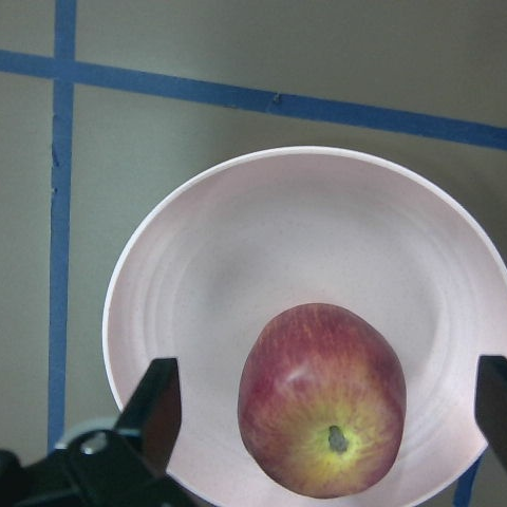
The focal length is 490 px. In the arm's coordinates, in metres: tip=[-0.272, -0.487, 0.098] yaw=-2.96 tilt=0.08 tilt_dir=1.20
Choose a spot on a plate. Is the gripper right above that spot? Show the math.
Plate: pixel (278, 229)
Spot straight below the gripper: (324, 281)
Gap right in the image ≈ -0.023 m
Gap up in the image ≈ 0.027 m
Image right, in the arm's axes = (cos(yaw), sin(yaw)) = (cos(-2.96), sin(-2.96)) = (-0.984, -0.181)
Image up, in the arm's axes = (-sin(yaw), cos(yaw)) = (0.181, -0.984)
Move = gap right · image right + gap up · image up = -0.023 · (-0.984, -0.181) + 0.027 · (0.181, -0.984) = (0.028, -0.022) m
Goal = tip + move = (-0.272, -0.487) + (0.028, -0.022) = (-0.244, -0.509) m
Length of the move = √(0.028² + (-0.022)²) = 0.036 m
Lined up (within 0.02 m)? 0.036 ≥ 0.02, so no
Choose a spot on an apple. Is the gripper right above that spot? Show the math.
Apple: pixel (322, 393)
Spot straight below the gripper: (324, 281)
Gap right in the image ≈ -0.001 m
Gap up in the image ≈ -0.023 m
Image right, in the arm's axes = (cos(yaw), sin(yaw)) = (cos(-2.96), sin(-2.96)) = (-0.984, -0.181)
Image up, in the arm's axes = (-sin(yaw), cos(yaw)) = (0.181, -0.984)
Move = gap right · image right + gap up · image up = -0.001 · (-0.984, -0.181) + (-0.023) · (0.181, -0.984) = (-0.003, 0.023) m
Goal = tip + move = (-0.272, -0.487) + (-0.003, 0.023) = (-0.275, -0.464) m
Length of the move = √((-0.003)² + 0.023²) = 0.023 m
Lined up (within 0.02 m)? 0.023 ≥ 0.02, so no
